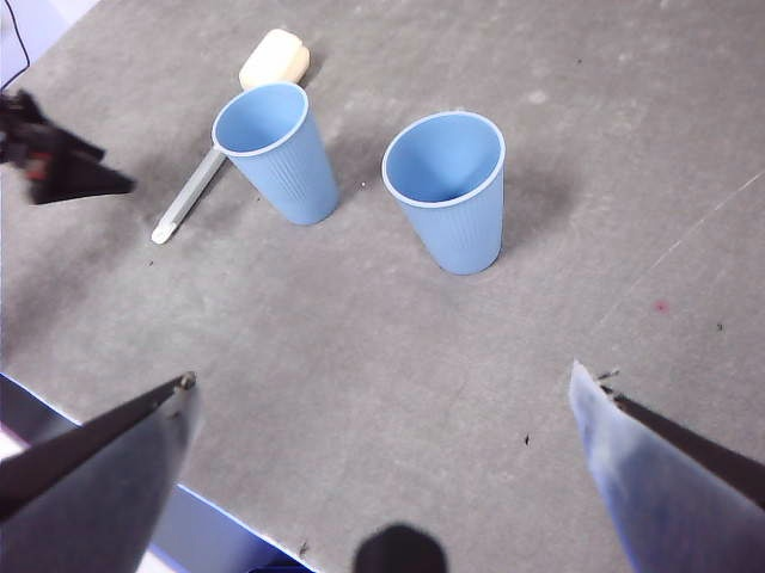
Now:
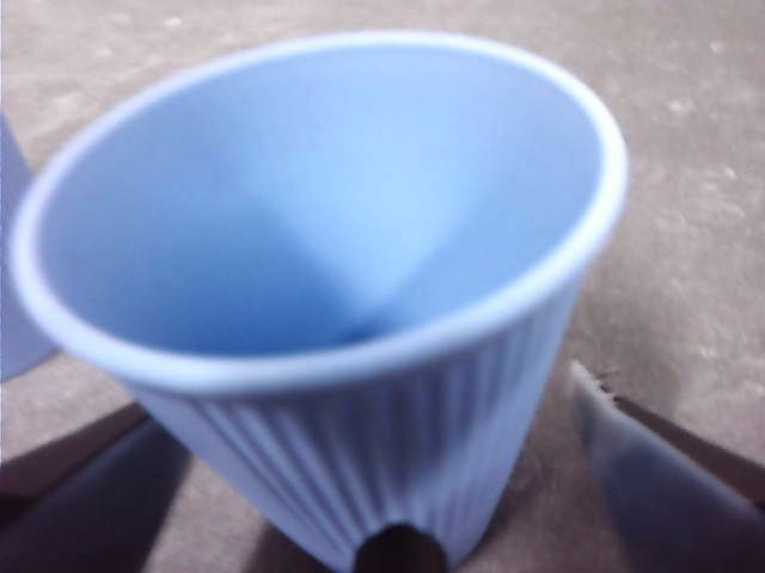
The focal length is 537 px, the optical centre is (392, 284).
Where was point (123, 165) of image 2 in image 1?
[392, 159]
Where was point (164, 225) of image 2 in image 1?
[399, 171]
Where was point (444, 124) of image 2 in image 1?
[472, 135]
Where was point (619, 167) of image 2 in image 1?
[500, 162]
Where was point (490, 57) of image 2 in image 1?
[482, 122]
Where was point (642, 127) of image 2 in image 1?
[599, 73]
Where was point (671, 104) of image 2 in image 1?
[620, 55]
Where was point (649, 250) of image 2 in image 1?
[580, 149]
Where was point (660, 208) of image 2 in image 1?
[592, 126]
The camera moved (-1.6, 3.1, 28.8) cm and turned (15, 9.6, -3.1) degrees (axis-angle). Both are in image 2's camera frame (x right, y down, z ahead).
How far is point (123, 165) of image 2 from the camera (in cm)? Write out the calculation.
Match in image 1: (392, 159)
Lens distortion: small
Corrected for the turn = (392, 159) rotated by (-15, -9.6, 3.1) degrees = (305, 299)
Parallax in x = 305 - 123 = 182 px
Pixels from centre = 305 - 392 = -87 px
Depth = (focal length * move right - pixels from centre * move ahead) / parallax = (537 * (-1.6) - (-87) * 28.8) / 182 = (-859.2 - (-2505.6)) / 182 = 1646.4 / 182 = 9.0 cm
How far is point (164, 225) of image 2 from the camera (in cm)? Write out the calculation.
Match in image 1: (399, 171)
Lens distortion: small
Corrected for the turn = (399, 171) rotated by (-15, -9.6, 3.1) degrees = (311, 311)
Parallax in x = 311 - 164 = 147 px
Pixels from centre = 311 - 392 = -81 px
Depth = (focal length * move right - pixels from centre * move ahead) / parallax = (537 * (-1.6) - (-81) * 28.8) / 147 = (-859.2 - (-2332.8)) / 147 = 1473.6 / 147 = 10.0 cm
